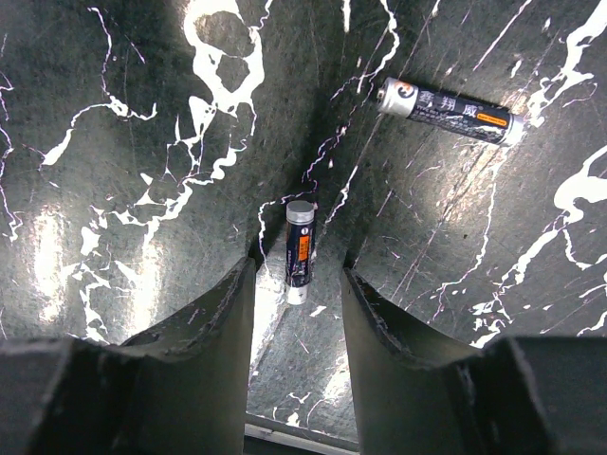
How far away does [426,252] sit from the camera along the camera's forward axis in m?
0.143

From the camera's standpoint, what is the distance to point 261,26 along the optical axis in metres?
0.106

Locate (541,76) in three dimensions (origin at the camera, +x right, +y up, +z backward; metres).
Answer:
(0.069, 0.046, -0.108)

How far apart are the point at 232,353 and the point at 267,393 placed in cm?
1.6

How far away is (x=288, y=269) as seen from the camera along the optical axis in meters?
0.141

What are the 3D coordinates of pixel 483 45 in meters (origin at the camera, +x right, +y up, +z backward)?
(0.050, 0.053, -0.104)

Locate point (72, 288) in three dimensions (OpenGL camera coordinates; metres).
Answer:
(-0.106, -0.026, -0.166)

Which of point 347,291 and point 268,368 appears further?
point 347,291

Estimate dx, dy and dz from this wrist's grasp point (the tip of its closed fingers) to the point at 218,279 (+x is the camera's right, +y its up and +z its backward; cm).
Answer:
(-3.6, -0.1, -0.8)

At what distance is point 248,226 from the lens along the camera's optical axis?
0.142m

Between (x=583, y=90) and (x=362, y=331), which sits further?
(x=583, y=90)

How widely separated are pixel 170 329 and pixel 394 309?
56mm

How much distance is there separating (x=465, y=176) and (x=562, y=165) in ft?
0.102

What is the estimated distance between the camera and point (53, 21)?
108 millimetres

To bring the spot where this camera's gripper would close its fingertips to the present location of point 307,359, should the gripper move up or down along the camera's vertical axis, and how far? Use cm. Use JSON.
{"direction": "down", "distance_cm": 4.3}

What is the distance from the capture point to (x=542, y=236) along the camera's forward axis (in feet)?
0.446

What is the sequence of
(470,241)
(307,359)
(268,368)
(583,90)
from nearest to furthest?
(268,368), (583,90), (470,241), (307,359)

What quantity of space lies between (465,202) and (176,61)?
0.106 meters

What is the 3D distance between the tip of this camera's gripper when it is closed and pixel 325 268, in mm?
10

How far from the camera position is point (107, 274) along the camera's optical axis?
16.0 centimetres

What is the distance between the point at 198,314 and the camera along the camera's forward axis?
0.095 meters

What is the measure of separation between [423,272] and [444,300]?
0.018 metres

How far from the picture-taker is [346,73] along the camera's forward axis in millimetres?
111

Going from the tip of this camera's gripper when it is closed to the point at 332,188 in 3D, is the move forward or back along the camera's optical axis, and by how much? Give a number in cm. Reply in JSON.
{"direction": "back", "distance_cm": 1.8}

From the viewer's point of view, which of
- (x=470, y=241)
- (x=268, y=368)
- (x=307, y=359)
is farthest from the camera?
(x=307, y=359)

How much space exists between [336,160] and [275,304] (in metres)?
0.053

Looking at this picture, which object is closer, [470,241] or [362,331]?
[362,331]
